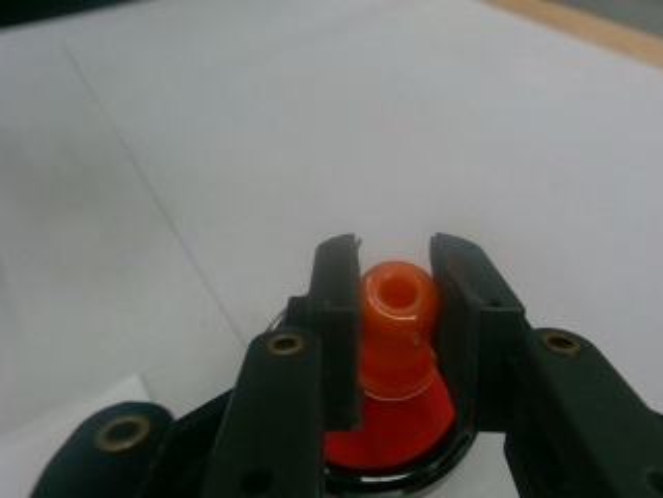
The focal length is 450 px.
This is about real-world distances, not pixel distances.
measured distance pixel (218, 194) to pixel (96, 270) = 6.0 cm.
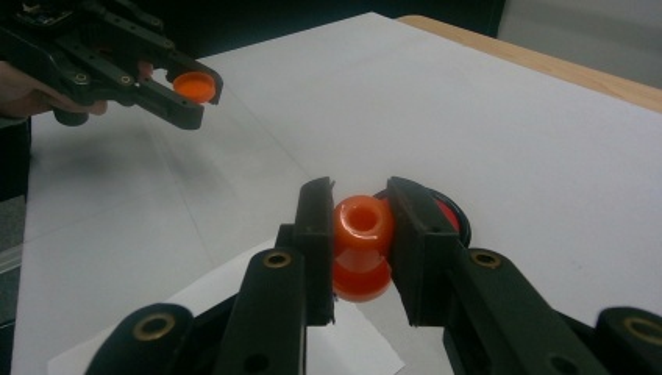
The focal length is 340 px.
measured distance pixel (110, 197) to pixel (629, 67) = 156.5 cm.
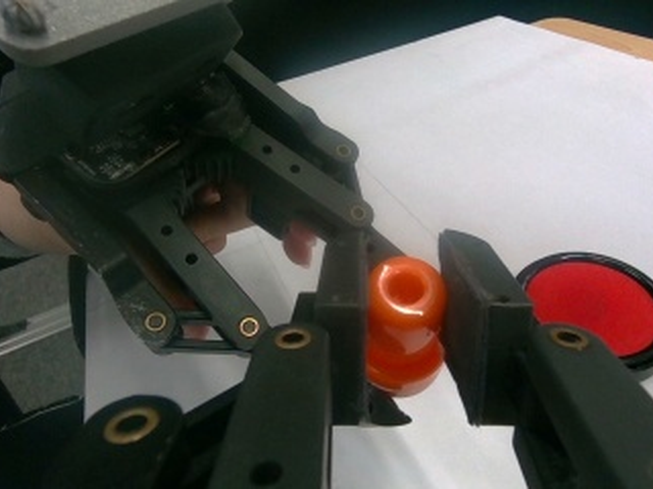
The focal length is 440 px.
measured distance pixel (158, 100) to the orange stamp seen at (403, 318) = 7.9 cm.
